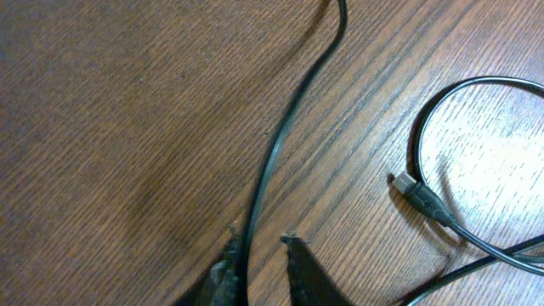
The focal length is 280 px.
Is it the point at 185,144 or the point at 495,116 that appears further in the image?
the point at 495,116

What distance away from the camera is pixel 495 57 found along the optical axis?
0.480 feet

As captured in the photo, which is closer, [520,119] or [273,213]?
[273,213]

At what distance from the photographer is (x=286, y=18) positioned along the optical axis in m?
0.134

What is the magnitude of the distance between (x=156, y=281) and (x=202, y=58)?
0.318ft

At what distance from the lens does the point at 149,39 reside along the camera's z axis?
12.4 cm

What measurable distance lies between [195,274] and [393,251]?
87 mm

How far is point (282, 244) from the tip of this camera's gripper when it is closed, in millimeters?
24

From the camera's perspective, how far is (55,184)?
0.110 meters

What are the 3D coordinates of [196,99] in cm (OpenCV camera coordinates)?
(-3.4, -2.4, 12.3)

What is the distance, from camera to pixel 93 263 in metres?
0.107

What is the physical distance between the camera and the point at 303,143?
0.412 ft

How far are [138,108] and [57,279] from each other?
0.073m

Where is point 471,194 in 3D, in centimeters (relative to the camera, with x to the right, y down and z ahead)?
(9.7, 2.0, 13.3)

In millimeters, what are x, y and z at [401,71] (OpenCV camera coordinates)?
(65, -41, 138)

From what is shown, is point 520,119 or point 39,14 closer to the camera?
point 39,14

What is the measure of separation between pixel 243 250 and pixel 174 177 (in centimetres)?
4.2

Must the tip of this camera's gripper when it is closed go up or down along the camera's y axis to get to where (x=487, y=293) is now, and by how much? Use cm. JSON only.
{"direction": "down", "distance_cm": 3.1}

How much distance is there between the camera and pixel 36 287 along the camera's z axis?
0.340ft

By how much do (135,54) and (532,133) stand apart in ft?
0.656

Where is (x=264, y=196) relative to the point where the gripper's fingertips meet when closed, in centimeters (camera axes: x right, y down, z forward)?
(-0.2, -1.5, 2.5)

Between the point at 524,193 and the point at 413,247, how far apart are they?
0.067m

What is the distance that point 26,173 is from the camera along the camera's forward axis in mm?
109

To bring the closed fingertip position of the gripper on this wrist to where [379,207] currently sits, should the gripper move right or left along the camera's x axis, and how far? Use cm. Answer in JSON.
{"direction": "right", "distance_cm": 5.0}

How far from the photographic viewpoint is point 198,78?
4.87 inches
